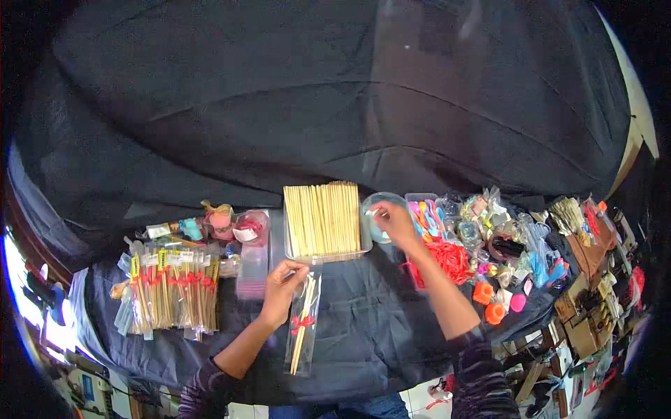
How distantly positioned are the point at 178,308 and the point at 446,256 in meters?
0.639

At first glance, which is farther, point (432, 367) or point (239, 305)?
point (239, 305)

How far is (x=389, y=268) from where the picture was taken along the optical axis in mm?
496

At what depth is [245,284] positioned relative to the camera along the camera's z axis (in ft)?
1.471

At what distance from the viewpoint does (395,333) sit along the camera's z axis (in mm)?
392

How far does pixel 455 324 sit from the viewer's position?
0.298 m

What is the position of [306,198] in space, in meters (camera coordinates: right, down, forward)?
(-0.072, -0.033, 0.545)

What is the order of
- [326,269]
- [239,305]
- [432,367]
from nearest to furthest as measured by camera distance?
[432,367]
[239,305]
[326,269]

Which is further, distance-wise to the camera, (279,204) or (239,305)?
(279,204)

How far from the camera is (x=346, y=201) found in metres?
0.555

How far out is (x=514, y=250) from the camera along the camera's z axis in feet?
1.611

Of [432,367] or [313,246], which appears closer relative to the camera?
[432,367]

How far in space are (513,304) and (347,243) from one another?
51.4 centimetres

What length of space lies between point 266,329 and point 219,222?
0.299m

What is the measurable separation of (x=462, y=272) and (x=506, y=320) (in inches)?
8.78

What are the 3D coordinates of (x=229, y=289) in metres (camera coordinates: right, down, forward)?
(-0.240, 0.178, 0.426)

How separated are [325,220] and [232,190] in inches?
9.66

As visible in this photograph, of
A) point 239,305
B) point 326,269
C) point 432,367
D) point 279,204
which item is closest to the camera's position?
point 432,367

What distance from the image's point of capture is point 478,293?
43.1cm

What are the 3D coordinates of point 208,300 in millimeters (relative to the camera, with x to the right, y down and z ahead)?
(-279, 198, 389)

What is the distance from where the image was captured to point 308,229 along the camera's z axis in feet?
1.719

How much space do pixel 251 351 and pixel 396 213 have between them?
37.5 cm

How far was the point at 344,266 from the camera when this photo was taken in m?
0.502
